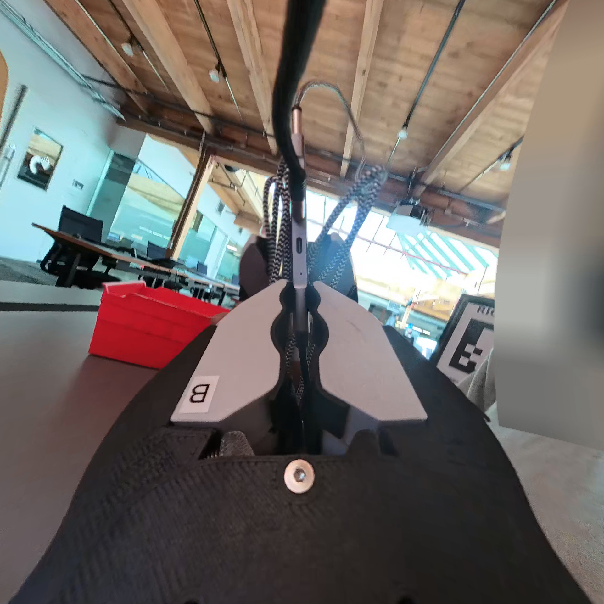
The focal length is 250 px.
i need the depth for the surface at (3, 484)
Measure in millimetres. About 156 millimetres.
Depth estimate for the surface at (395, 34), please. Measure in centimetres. The camera is 226.8 centimetres from the surface at (395, 34).
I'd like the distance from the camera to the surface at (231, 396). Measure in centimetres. Roughly 6.9 centimetres from the viewpoint.
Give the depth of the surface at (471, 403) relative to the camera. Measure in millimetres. The surface at (471, 403) sits about 67 millimetres away.
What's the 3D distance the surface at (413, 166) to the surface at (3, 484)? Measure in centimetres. ~462.0 centimetres
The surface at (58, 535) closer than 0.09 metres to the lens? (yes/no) Yes.
